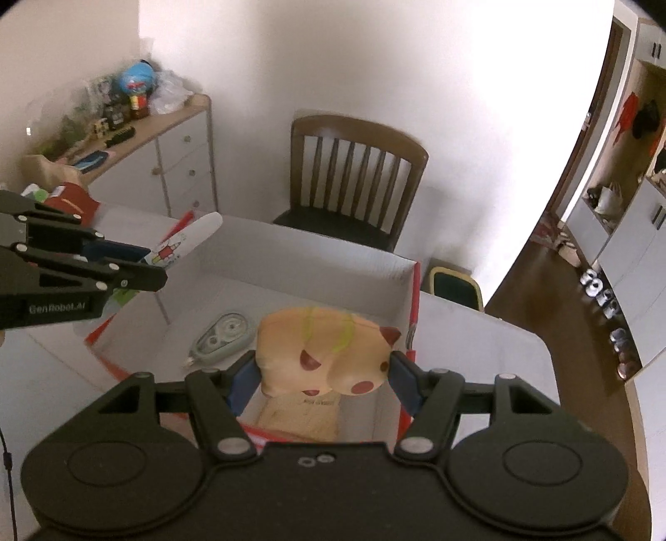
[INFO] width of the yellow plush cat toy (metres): 0.037
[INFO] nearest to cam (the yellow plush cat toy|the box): yellow plush cat toy
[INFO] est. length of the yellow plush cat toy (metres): 0.060
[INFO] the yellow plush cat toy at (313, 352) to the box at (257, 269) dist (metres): 0.276
